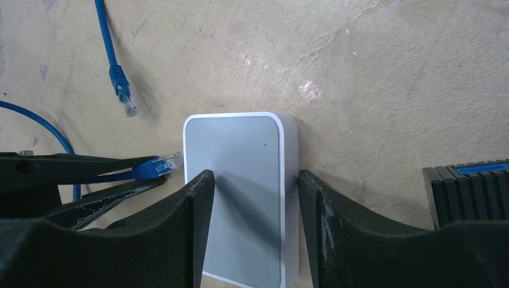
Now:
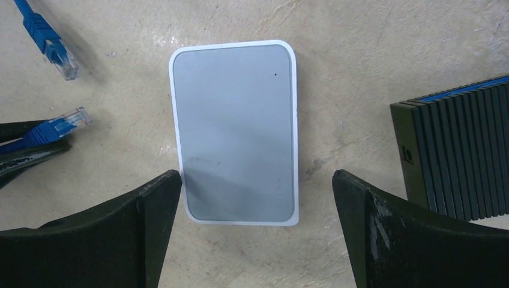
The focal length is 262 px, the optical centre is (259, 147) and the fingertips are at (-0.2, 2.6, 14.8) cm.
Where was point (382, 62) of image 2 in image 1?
[413, 118]
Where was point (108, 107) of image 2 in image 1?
[158, 139]
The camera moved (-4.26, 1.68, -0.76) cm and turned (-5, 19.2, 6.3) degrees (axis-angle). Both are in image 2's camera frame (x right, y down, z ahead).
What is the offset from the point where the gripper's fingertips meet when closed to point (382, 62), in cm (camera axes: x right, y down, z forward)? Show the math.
Same point in image 1: (413, 118)
Lens distortion: small
Corrected for the turn = (413, 118) rotated by (5, -19.2, -6.3) degrees = (308, 89)
Disparity in x = 308 - 382 = -74 px
Pixels from centre = 308 - 259 = 49 px
Depth = (focal length * move right - pixels from centre * move ahead) / disparity = (262 * (-4.26) - 49 * (-0.76)) / (-74) = (-1116.12 - (-37.24)) / (-74) = -1078.88 / (-74) = 14.6 cm
Right of the camera = (x - centre x) * depth / focal length = (382 - 259) * 14.6 / 262 = 6.9 cm
Down from the camera = (y - centre y) * depth / focal length = (62 - 147) * 14.6 / 262 = -4.7 cm
From the fingertips = (right, down, depth) - fingertips = (6.9, -4.7, 14.6) - (-0.2, 2.6, 14.8) = (7.1, -7.3, -0.2) cm
Between the fingers? no
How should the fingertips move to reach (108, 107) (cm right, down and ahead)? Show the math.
Same point in image 1: (158, 139)
Lens distortion: small
Corrected for the turn = (158, 139) rotated by (5, -19.2, -6.3) degrees = (34, 131)
Disparity in x = 34 - 108 = -74 px
Pixels from centre = 34 - 259 = -225 px
Depth = (focal length * move right - pixels from centre * move ahead) / disparity = (262 * (-4.26) - (-225) * (-0.76)) / (-74) = (-1116.12 - 171) / (-74) = -1287.12 / (-74) = 17.4 cm
Right of the camera = (x - centre x) * depth / focal length = (108 - 259) * 17.4 / 262 = -10.0 cm
Down from the camera = (y - centre y) * depth / focal length = (107 - 147) * 17.4 / 262 = -2.7 cm
From the fingertips = (right, down, depth) - fingertips = (-10.0, -2.7, 17.4) - (-0.2, 2.6, 14.8) = (-9.8, -5.3, 2.6) cm
Between the fingers? no
